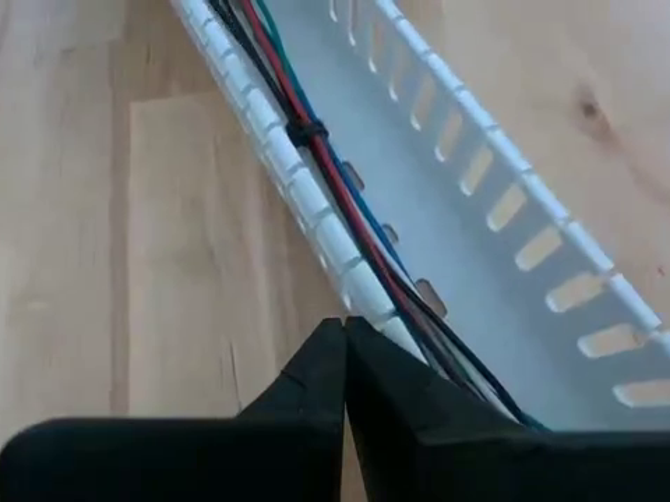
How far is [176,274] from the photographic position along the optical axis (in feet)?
0.50

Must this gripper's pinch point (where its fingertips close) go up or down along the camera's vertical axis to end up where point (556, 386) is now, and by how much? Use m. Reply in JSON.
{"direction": "down", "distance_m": 0.021}

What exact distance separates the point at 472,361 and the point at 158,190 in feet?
0.41

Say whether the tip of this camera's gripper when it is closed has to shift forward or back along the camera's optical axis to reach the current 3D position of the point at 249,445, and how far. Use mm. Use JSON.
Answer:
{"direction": "back", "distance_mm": 74}

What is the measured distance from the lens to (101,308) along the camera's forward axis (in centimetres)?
14.9

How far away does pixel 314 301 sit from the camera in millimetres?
149

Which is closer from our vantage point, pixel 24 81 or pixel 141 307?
pixel 141 307

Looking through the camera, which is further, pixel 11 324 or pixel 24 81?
pixel 24 81

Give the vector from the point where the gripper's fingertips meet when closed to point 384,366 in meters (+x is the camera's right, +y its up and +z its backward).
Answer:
(0.007, -0.001, 0.031)

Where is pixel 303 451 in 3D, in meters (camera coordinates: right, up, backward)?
(-0.003, -0.016, -0.036)

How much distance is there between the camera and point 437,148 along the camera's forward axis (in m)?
0.16

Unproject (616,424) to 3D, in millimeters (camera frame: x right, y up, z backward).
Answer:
(79, -49, -134)

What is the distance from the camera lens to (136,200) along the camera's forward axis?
0.16 m

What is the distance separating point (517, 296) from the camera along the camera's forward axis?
147 mm

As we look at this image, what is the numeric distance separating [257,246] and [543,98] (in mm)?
120

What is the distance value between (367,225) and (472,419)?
3.79 inches

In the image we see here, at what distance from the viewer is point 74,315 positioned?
14.8cm

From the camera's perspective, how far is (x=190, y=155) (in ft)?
0.56

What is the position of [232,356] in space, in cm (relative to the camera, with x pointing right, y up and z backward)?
(-3.3, -3.4, -14.3)

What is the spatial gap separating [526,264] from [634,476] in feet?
0.38

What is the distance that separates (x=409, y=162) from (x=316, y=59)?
0.06 metres

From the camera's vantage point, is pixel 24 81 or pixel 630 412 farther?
pixel 24 81

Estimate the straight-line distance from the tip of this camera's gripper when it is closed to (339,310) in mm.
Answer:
38

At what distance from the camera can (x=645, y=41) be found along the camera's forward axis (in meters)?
0.18

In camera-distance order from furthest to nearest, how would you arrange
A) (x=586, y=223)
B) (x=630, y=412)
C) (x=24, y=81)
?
(x=24, y=81) → (x=586, y=223) → (x=630, y=412)

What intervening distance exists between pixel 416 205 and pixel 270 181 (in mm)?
53

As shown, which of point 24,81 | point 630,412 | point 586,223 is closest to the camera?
point 630,412
